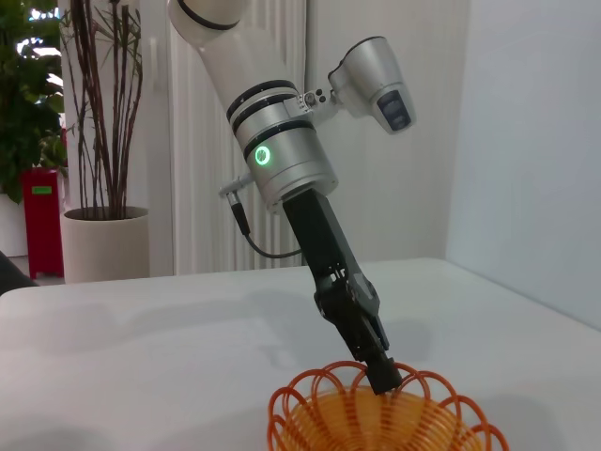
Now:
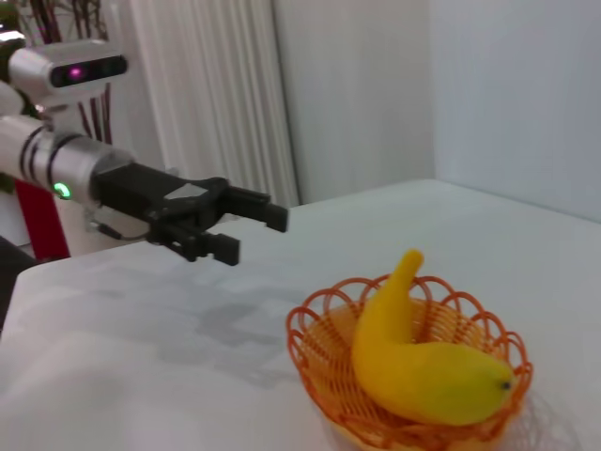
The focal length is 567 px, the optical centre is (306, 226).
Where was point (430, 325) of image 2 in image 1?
[425, 427]
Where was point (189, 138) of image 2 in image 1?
[201, 175]
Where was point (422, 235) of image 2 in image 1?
[424, 316]
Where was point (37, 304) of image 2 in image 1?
[12, 334]
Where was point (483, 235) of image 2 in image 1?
[488, 326]
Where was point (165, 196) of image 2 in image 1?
moved
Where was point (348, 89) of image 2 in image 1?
[366, 151]
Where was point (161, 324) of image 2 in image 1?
[137, 378]
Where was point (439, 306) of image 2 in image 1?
[437, 408]
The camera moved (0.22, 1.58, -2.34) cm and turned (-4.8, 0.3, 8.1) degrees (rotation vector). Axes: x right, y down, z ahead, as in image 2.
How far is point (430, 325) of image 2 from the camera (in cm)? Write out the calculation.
Match in image 1: (425, 427)
Lens distortion: small
With the camera's turn undone = (425, 427) rotated by (4.8, -0.3, -8.1) degrees = (442, 357)
Parallax in y = 357 - 325 = 32 px
Pixels from centre = 357 - 226 = 131 px
Depth = (focal length × move down - pixels from centre × move ahead) / parallax = (567 × 1.58 - 131 × (-2.34)) / 32 = (895.86 - (-306.54)) / 32 = 1202.4 / 32 = 37.6 cm
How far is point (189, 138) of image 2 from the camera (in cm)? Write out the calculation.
Match in image 1: (201, 175)
Lens distortion: small
With the camera's turn undone = (201, 175) rotated by (4.8, -0.3, -8.1) degrees = (187, 142)
Parallax in y = 142 - 138 = 4 px, too small to triangulate
Depth ≈ 178.7 cm
